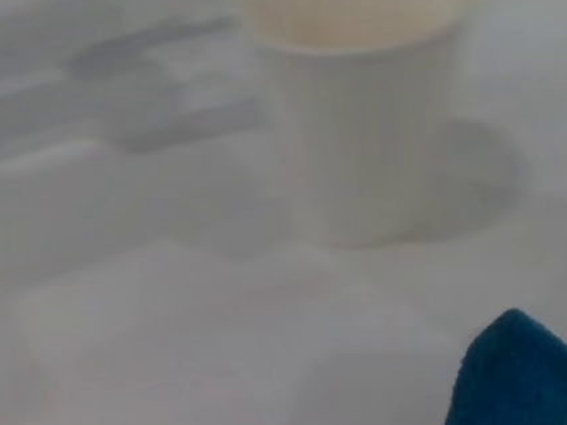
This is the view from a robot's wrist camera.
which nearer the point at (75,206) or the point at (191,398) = the point at (191,398)
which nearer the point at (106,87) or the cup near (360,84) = the cup near (360,84)
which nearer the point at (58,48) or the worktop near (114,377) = the worktop near (114,377)
